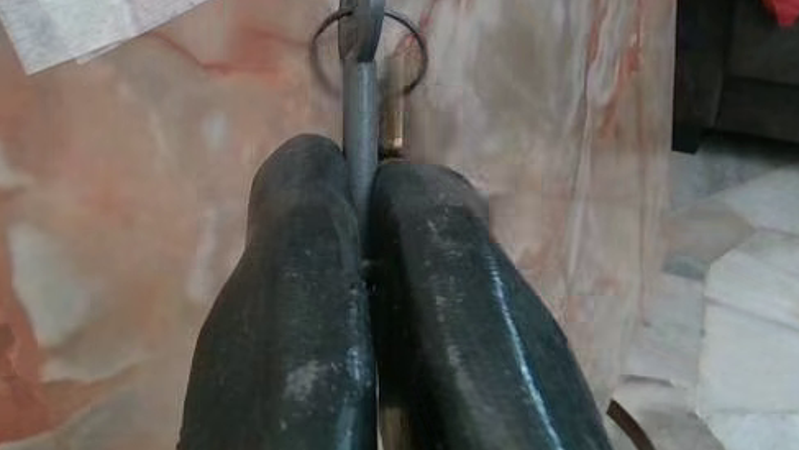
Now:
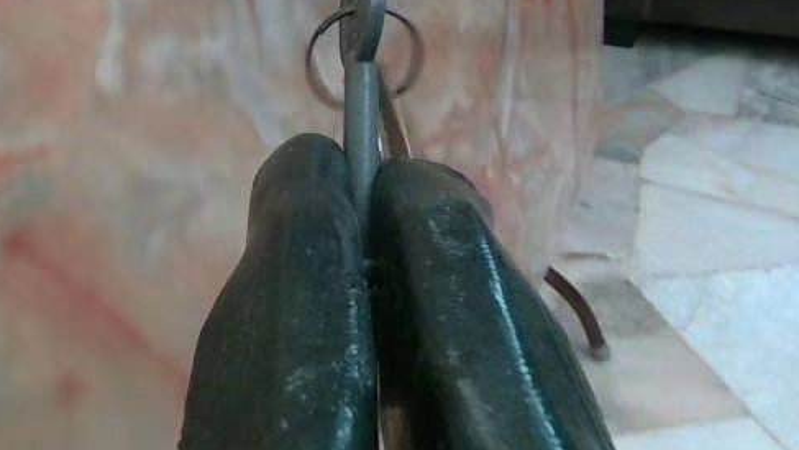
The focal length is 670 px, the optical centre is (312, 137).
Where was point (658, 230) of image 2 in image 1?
[727, 358]
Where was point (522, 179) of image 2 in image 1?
[587, 315]
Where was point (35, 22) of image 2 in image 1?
[133, 248]
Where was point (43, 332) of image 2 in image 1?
out of view
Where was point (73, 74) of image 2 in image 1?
[164, 293]
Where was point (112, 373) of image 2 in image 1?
out of view
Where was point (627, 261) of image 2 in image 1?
[693, 391]
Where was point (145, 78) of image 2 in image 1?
hidden
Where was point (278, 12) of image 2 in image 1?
hidden
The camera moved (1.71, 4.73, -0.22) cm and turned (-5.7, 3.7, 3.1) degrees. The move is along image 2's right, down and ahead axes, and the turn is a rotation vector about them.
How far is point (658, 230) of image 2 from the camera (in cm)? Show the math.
Match in image 1: (727, 358)
Lens distortion: small
Without the rotation = (727, 358) rotated by (5.7, -3.7, -3.1) degrees = (669, 260)
Shift in y = 260 - 230 = 30 px
Pixels from centre = 260 - 137 = 123 px
Depth = (focal length * move down - pixels from centre * move ahead) / shift = (670 * 4.73 - 123 * (-0.22)) / 30 = (3169.1 - (-27.06)) / 30 = 3196.16 / 30 = 106.5 cm
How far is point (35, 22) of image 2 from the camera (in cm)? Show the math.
Match in image 1: (133, 248)
Lens distortion: small
Without the rotation = (133, 248) rotated by (5.7, -3.7, -3.1) degrees = (93, 193)
Shift in y = 193 - 22 = 171 px
Pixels from centre = 193 - 137 = 56 px
Depth = (focal length * move down - pixels from centre * move ahead) / shift = (670 * 4.73 - 56 * (-0.22)) / 171 = (3169.1 - (-12.32)) / 171 = 3181.42 / 171 = 18.6 cm
